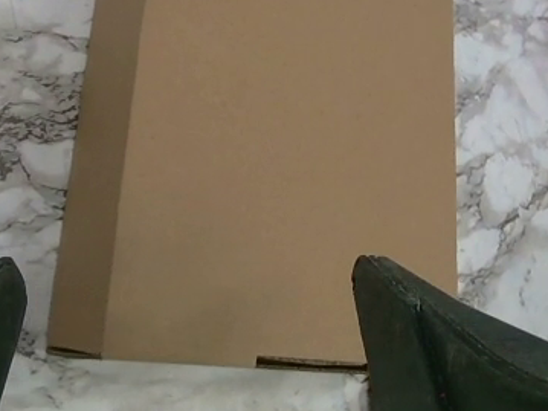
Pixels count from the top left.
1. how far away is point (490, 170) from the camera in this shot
approx. 44.9 centimetres
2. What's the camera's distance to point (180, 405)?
approx. 26.9 centimetres
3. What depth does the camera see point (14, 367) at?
approx. 22.6 centimetres
